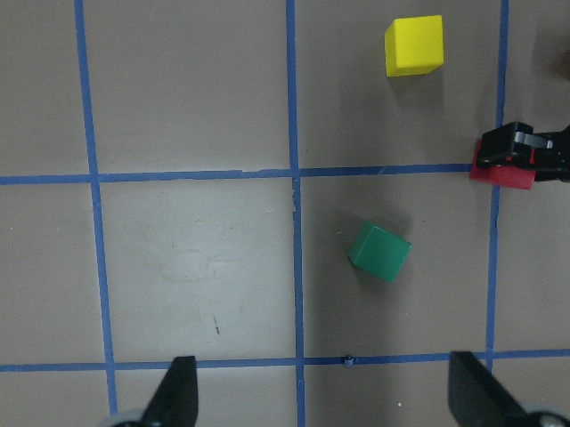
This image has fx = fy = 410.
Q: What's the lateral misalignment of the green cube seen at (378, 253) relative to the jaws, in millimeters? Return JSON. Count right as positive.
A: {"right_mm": 85}
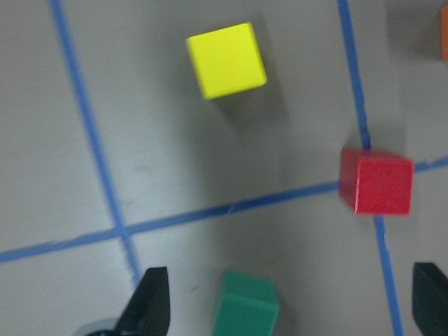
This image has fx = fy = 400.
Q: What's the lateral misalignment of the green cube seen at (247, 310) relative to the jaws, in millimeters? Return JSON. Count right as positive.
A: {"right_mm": -21}
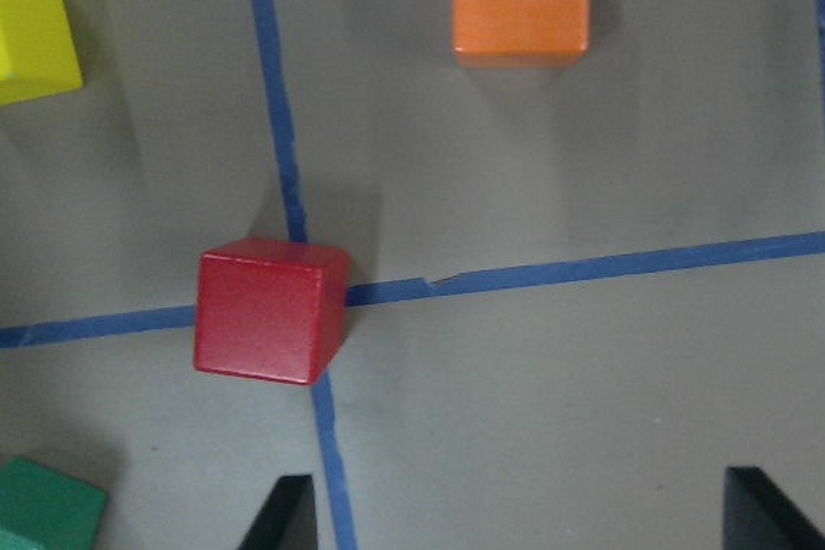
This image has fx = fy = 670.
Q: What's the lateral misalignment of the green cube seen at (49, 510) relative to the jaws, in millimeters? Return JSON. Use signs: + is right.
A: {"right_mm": -200}
